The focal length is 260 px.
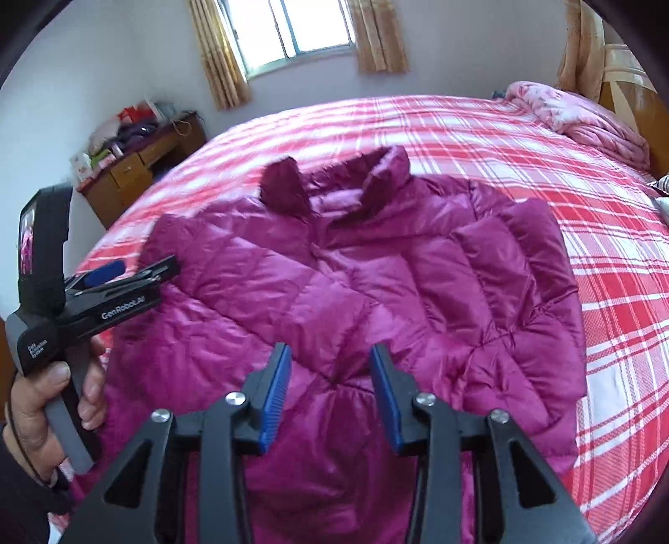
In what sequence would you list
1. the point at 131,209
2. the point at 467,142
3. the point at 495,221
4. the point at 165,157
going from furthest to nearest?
1. the point at 165,157
2. the point at 131,209
3. the point at 467,142
4. the point at 495,221

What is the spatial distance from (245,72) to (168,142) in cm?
85.5

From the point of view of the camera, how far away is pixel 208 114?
1.771m

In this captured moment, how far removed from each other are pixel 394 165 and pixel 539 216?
0.435ft

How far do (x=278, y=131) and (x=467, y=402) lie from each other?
33.22 inches

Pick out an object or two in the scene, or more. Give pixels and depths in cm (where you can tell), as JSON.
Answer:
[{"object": "wooden headboard", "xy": [636, 92]}, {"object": "pink quilt", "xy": [585, 121]}, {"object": "cluttered wooden desk", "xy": [138, 167], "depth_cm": 132.1}]

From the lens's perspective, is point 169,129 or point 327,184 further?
point 169,129

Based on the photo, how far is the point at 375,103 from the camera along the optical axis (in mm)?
807

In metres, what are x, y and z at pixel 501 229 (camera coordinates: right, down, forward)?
(0.135, -0.044, 0.160)

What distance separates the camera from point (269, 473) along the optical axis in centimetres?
10.8

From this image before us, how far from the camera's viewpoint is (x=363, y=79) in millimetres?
1421

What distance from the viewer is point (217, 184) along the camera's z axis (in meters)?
0.489

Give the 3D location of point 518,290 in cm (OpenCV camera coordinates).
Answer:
(13.1, 0.3, 13.9)

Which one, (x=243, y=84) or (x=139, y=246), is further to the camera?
(x=243, y=84)

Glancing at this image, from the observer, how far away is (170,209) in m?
0.474

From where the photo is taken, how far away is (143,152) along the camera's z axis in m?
1.340

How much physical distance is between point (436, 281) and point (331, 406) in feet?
0.343

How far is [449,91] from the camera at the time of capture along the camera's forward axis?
1.296 m
